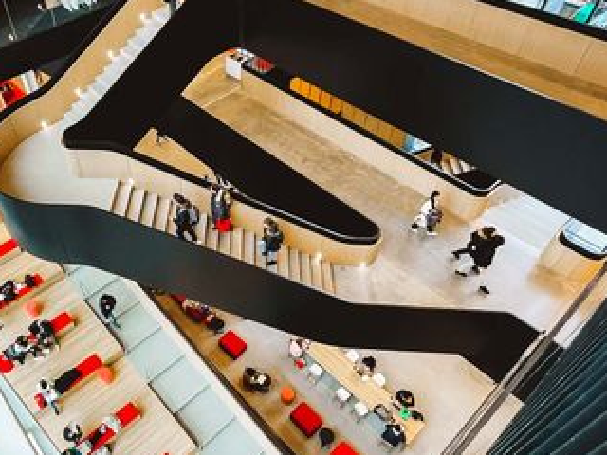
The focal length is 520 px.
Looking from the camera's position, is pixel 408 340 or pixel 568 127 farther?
pixel 408 340

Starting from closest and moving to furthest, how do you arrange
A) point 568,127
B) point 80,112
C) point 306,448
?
1. point 568,127
2. point 80,112
3. point 306,448

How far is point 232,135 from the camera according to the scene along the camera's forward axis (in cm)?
1402

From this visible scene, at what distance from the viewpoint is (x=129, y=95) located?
33.1 ft

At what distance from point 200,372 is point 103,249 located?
4.84 m

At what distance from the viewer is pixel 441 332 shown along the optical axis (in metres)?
11.3

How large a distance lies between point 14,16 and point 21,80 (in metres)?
5.80

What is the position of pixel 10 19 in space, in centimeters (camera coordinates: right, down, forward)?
(-728, -516, 1156)

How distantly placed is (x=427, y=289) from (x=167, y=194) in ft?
18.7

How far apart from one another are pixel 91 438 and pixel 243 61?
1144 centimetres

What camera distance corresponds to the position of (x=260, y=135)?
48.1 feet

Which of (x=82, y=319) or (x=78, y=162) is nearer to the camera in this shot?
(x=78, y=162)

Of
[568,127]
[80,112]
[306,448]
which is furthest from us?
[306,448]

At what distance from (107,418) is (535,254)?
10144 millimetres

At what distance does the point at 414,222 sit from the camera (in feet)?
41.4

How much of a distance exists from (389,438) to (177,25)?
33.1ft

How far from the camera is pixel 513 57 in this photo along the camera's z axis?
1029cm

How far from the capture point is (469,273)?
11.9 meters

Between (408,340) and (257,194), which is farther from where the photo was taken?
(257,194)

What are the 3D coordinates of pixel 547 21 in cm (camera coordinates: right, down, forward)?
(407, -358, 959)

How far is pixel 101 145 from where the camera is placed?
29.1 feet

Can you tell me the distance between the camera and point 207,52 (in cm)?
1195

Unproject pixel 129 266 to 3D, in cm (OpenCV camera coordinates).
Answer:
(-326, 72, 936)
